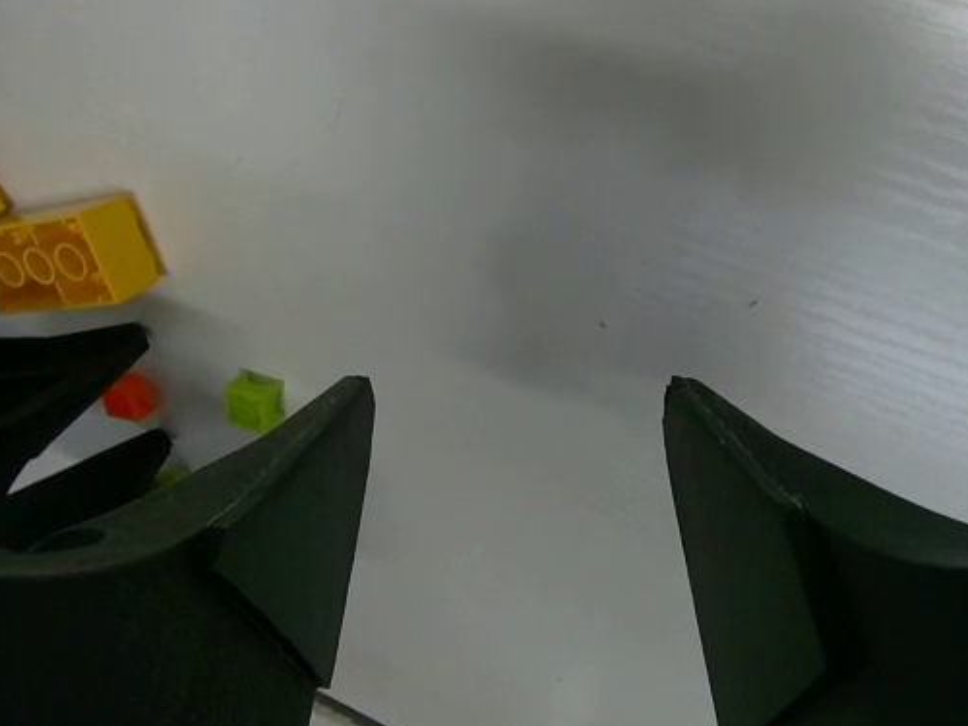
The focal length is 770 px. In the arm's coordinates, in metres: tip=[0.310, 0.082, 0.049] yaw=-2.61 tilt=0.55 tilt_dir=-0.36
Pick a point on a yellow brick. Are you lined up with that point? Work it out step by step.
Yellow brick: at (80, 254)
Going straight down, the gripper lands at: (606, 265)
Gap right in the image ≈ -0.168 m
Gap up in the image ≈ -0.011 m
Image right, in the arm's axes = (cos(yaw), sin(yaw)) = (cos(-2.61), sin(-2.61)) = (-0.862, -0.507)
Image up, in the arm's axes = (-sin(yaw), cos(yaw)) = (0.507, -0.862)
Move = gap right × image right + gap up × image up = -0.168 × (-0.862, -0.507) + (-0.011) × (0.507, -0.862) = (0.139, 0.095) m
Target = tip + move = (0.310, 0.082) + (0.139, 0.095) = (0.449, 0.177) m
Length of the move = √(0.139² + 0.095²) = 0.168 m
Lined up (within 0.02 m)? 0.168 ≥ 0.02, so no
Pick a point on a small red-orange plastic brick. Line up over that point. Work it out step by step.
Small red-orange plastic brick: at (132, 397)
Going straight down, the gripper lands at: (606, 265)
Gap right in the image ≈ -0.182 m
Gap up in the image ≈ -0.079 m
Image right, in the arm's axes = (cos(yaw), sin(yaw)) = (cos(-2.61), sin(-2.61)) = (-0.862, -0.507)
Image up, in the arm's axes = (-sin(yaw), cos(yaw)) = (0.507, -0.862)
Move = gap right × image right + gap up × image up = -0.182 × (-0.862, -0.507) + (-0.079) × (0.507, -0.862) = (0.117, 0.160) m
Target = tip + move = (0.310, 0.082) + (0.117, 0.160) = (0.427, 0.242) m
Length of the move = √(0.117² + 0.160²) = 0.198 m
Lined up already (within 0.02 m)? 0.198 ≥ 0.02, so no
